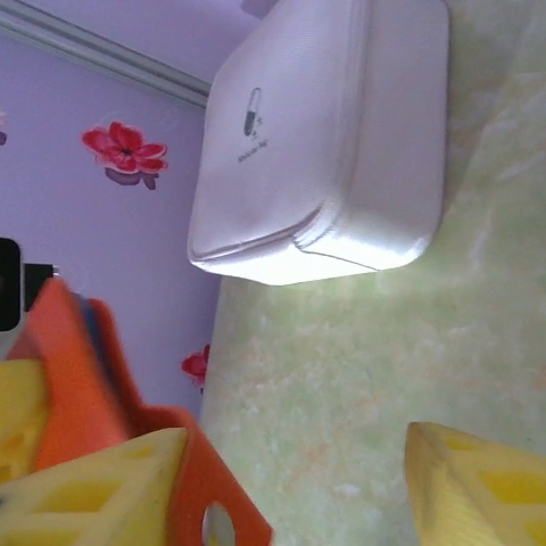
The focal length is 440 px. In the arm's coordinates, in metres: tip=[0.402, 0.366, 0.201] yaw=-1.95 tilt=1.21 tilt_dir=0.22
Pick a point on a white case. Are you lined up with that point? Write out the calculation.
White case: pixel (322, 173)
Spot straight below the gripper: right of the picture
Offset right in the picture ~ -0.091 m
Offset up in the picture ~ 0.168 m
Picture right, in the arm's axes = (cos(yaw), sin(yaw)) = (cos(-1.95), sin(-1.95)) = (-0.370, -0.929)
Picture up, in the arm's axes = (-sin(yaw), cos(yaw)) = (0.929, -0.370)
Move = offset right * picture right + offset up * picture up = -0.091 * (-0.370, -0.929) + 0.168 * (0.929, -0.370) = (0.190, 0.022) m
Goal = tip + move = (0.402, 0.366) + (0.190, 0.022) = (0.592, 0.388) m
Length of the move = sqrt(0.190**2 + 0.022**2) = 0.191 m
Lined up (within 0.02 m)? 0.191 >= 0.02, so no
